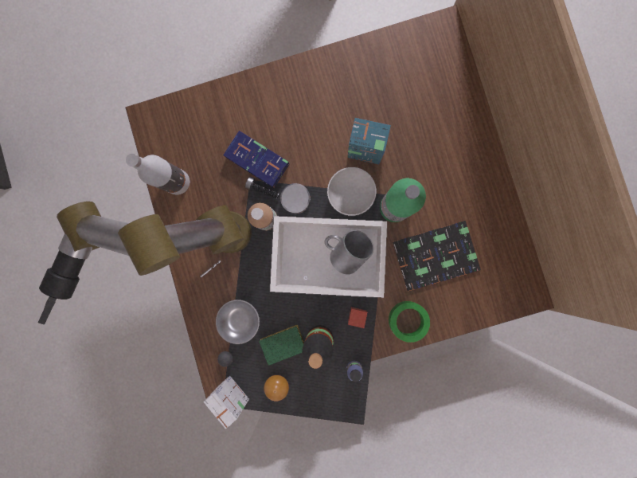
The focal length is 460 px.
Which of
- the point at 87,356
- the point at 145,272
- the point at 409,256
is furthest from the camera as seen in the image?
the point at 87,356

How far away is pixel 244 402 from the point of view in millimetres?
1273

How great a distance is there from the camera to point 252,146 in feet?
4.310

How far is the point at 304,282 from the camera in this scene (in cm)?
132.6

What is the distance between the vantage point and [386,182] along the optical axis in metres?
1.333

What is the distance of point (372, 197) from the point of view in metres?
1.299

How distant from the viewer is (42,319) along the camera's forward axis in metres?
1.103

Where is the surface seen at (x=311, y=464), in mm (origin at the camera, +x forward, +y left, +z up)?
(1291, 19, -637)

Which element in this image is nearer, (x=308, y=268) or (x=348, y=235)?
(x=348, y=235)

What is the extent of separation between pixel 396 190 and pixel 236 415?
69.4cm

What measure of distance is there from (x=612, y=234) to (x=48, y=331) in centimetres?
220.2

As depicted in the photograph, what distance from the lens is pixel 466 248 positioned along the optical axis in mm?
1306

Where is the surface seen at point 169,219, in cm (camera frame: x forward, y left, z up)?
(135.2, 43.9, 5.8)

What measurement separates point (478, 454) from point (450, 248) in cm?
53.4

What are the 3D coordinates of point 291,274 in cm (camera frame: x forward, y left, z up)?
(132.8, 8.0, -10.3)

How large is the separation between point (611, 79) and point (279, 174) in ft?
5.509

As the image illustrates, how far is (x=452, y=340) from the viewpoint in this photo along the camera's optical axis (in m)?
2.011

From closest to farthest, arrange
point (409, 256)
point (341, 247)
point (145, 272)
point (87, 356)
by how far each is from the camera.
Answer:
point (145, 272) < point (341, 247) < point (409, 256) < point (87, 356)

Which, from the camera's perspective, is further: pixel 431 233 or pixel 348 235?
pixel 431 233

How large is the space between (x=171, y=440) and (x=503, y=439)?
149.7 centimetres

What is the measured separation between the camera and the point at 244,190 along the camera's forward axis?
1.348 meters

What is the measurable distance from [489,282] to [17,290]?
6.651 ft

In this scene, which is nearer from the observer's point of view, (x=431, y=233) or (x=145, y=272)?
(x=145, y=272)
